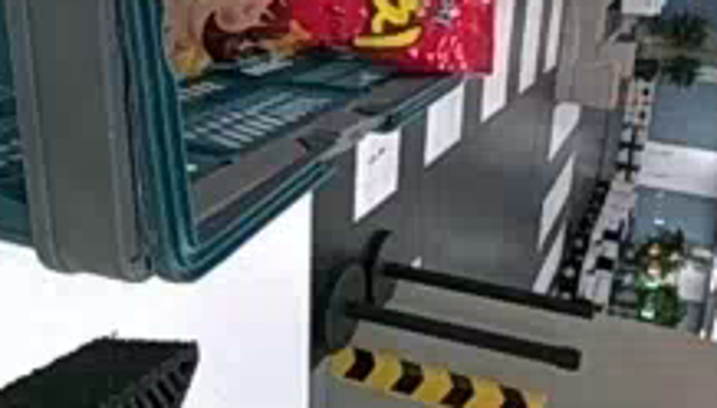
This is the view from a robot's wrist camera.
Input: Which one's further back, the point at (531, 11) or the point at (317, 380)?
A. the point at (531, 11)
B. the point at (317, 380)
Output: A. the point at (531, 11)
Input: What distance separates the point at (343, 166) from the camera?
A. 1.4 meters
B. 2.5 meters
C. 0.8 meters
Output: B. 2.5 meters
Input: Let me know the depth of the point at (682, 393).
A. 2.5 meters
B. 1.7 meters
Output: A. 2.5 meters
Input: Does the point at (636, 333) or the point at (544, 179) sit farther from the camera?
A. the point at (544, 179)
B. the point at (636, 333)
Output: A. the point at (544, 179)
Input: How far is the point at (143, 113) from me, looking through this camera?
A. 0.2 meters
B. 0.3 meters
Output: A. 0.2 meters
